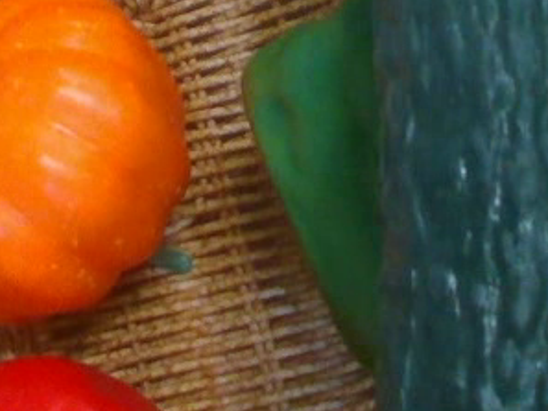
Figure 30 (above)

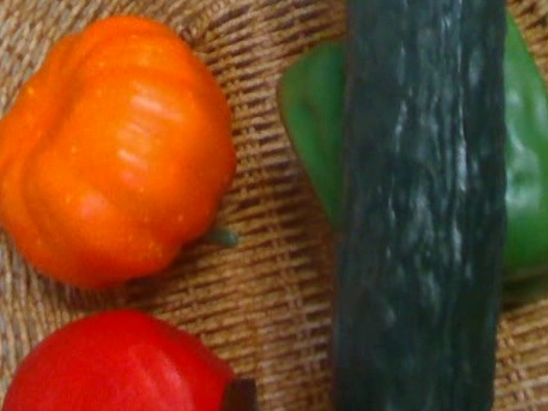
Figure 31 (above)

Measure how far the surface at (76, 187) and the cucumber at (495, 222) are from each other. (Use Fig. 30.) 11cm
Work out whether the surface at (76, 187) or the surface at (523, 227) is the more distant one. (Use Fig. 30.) the surface at (76, 187)
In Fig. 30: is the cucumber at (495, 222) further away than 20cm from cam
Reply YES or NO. NO
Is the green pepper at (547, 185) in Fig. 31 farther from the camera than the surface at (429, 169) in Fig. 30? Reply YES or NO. YES
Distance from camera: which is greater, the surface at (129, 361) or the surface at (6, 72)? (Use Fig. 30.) the surface at (129, 361)
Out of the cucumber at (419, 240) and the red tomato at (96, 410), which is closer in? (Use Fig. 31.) the cucumber
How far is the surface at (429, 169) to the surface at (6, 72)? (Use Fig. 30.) 12cm
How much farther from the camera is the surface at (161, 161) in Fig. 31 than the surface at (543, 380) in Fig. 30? 8cm
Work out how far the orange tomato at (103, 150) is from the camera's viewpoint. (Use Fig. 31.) 22cm
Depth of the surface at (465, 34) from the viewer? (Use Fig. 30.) 15cm
